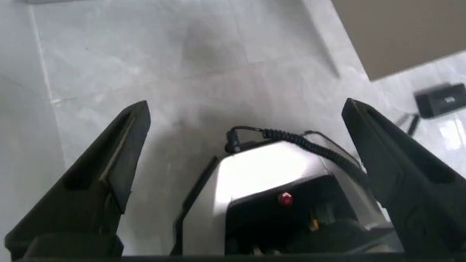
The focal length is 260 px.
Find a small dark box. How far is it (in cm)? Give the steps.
Position in the image: (440, 100)
Endpoints: (438, 86), (446, 113)
Size in pixels = √((446 − 438)² + (113 − 86)²) = 28 px
Physical size ≈ 10.4 cm
Distance from the camera = focal length × physical size / size in pixels = 260 × 10.4 / 28 = 96.6 cm
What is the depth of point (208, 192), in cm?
51.4
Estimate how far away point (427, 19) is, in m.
0.594
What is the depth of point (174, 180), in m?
0.738
